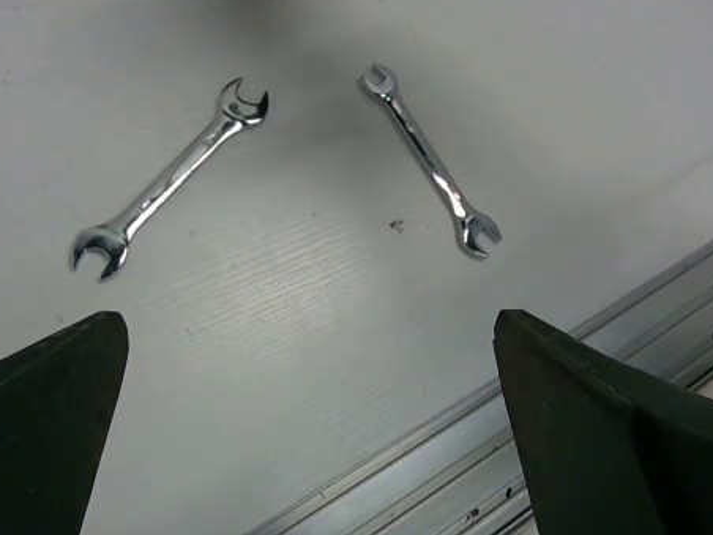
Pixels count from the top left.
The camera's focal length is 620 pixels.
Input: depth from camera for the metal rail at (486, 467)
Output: 38.0 cm.
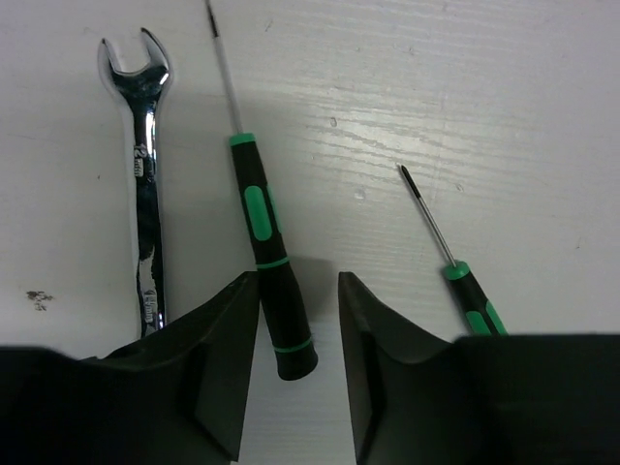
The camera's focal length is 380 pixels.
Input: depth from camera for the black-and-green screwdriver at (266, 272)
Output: 14.7 cm.
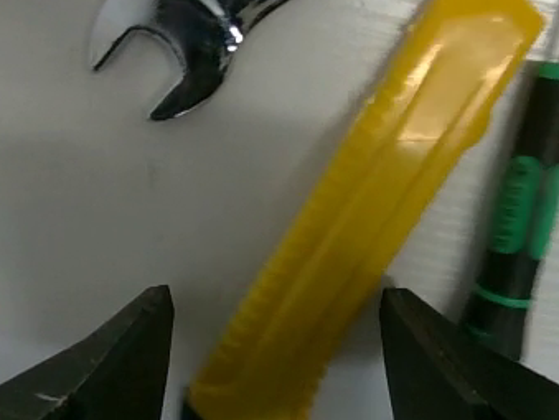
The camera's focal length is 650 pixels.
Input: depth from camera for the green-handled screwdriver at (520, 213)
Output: 13.3 cm.
